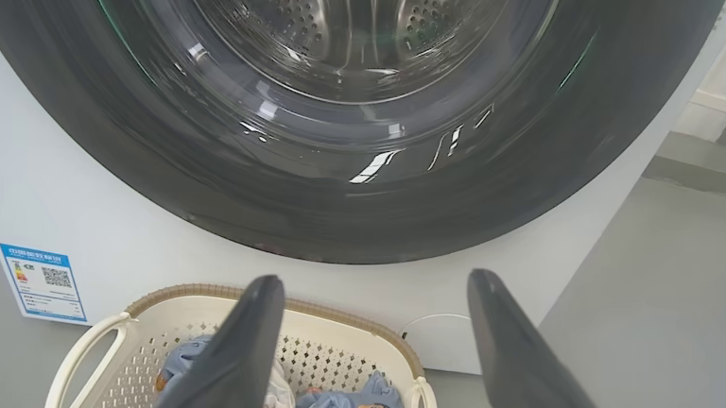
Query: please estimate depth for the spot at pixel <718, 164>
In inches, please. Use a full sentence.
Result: Along the camera's viewing axis, the spot at pixel <718, 164> is 45.0 in out.
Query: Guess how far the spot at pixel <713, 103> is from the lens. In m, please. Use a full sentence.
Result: Seen from the camera, the spot at pixel <713, 103> lies at a depth of 1.132 m.
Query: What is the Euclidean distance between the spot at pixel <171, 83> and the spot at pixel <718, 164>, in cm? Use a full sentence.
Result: Between the spot at pixel <171, 83> and the spot at pixel <718, 164>, the distance is 133.3 cm.
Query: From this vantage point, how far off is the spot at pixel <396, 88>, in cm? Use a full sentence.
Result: The spot at pixel <396, 88> appears at a camera distance of 37.9 cm.
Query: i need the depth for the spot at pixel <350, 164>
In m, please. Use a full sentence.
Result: From where the picture was taken, the spot at pixel <350, 164> is about 0.372 m away.
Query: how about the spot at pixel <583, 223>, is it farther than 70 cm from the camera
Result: no
